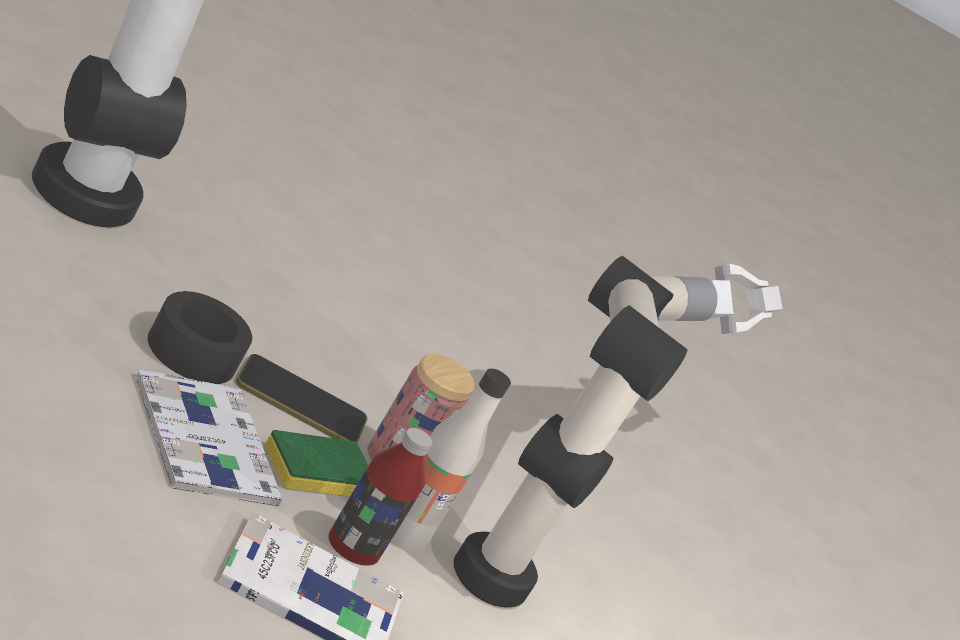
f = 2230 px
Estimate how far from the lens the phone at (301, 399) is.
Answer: 2.61 m
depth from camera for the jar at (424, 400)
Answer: 2.52 m
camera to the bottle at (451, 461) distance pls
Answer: 2.41 m
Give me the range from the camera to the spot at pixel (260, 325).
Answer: 2.71 m
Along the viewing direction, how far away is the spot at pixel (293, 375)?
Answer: 2.64 m
